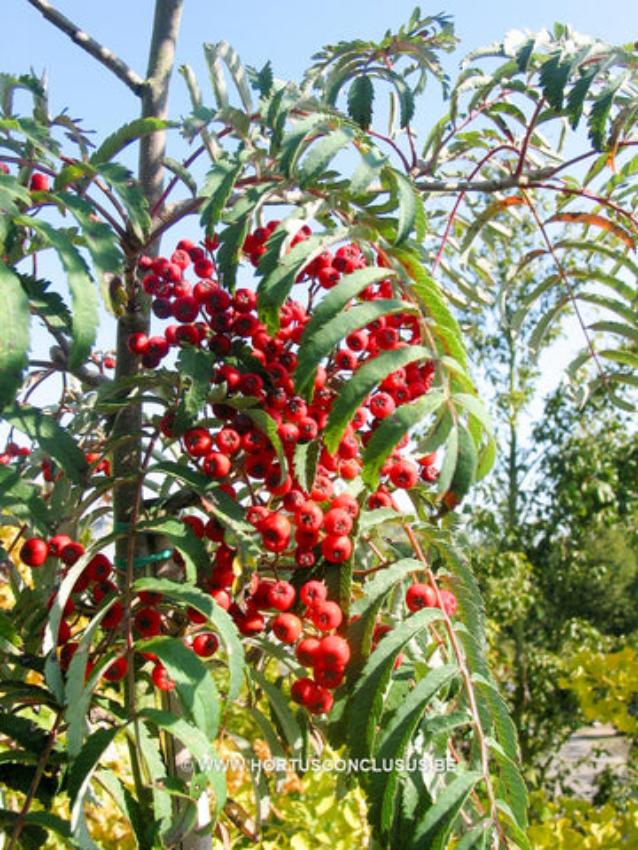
- the dense berry bunch at <263, 466>, width
Use inches.
- 4.8 in
- How far apart, point to point, are the green leaf at <401, 744> and the dense berry bunch at <263, 466>? Use inches.
- 4.2 in
